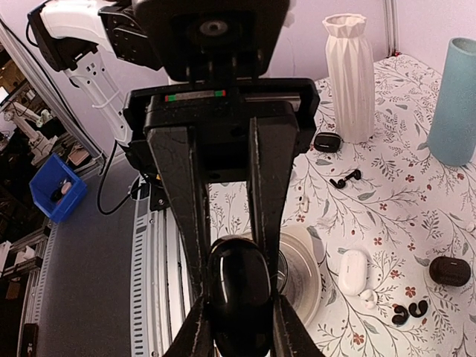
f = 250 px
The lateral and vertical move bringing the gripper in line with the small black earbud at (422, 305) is 24.1 centimetres to the right and 17.1 centimetres down.
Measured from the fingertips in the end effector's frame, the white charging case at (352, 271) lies 15.1 centimetres to the right, 15.5 centimetres down and 15.4 centimetres forward.
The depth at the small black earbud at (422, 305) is 24.5 centimetres.
